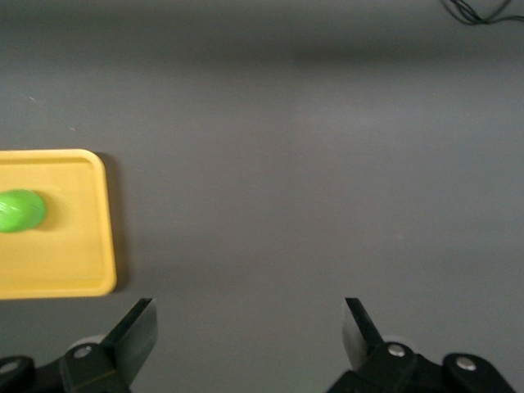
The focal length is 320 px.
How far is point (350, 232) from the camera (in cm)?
59.7
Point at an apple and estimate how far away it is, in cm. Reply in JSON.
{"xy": [20, 210], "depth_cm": 50.8}
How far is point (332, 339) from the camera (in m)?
0.632
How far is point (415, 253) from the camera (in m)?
0.607
